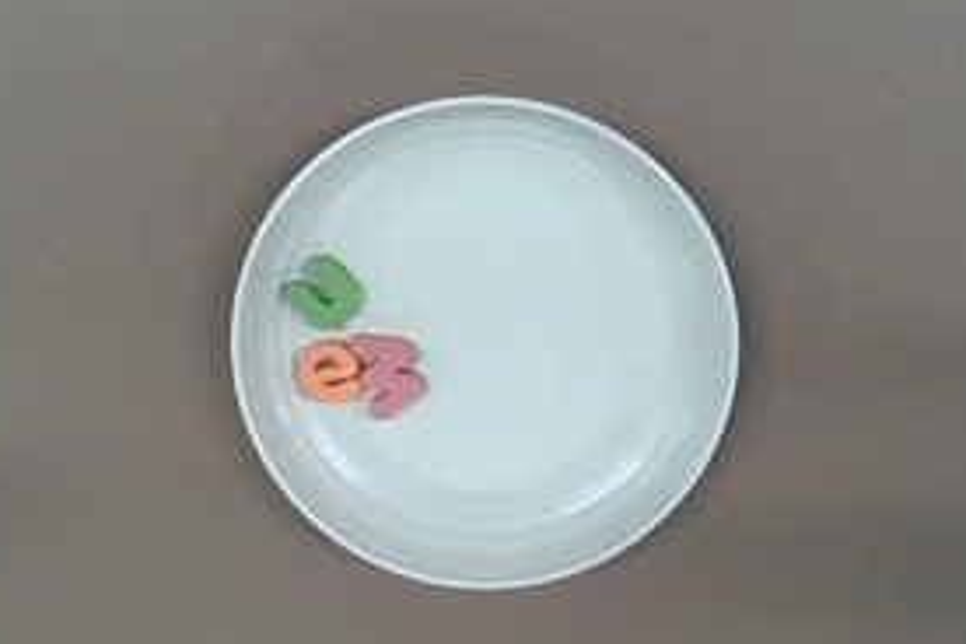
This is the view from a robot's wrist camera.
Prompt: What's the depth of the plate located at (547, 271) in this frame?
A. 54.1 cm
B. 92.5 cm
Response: A.

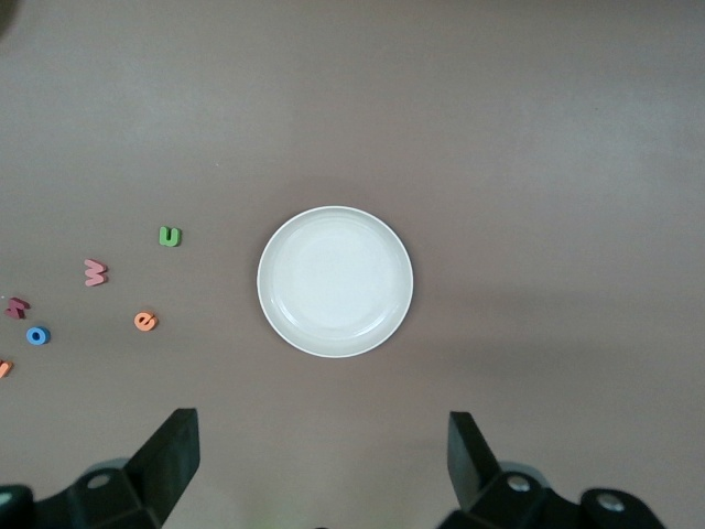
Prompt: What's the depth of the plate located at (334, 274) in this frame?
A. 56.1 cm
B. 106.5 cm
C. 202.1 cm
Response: A.

